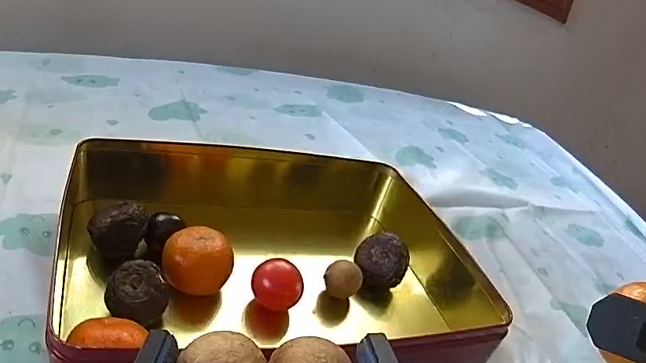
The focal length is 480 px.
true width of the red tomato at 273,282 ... 2.9 centimeters
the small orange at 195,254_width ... 4.0 centimeters
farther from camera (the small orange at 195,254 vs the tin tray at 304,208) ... the tin tray
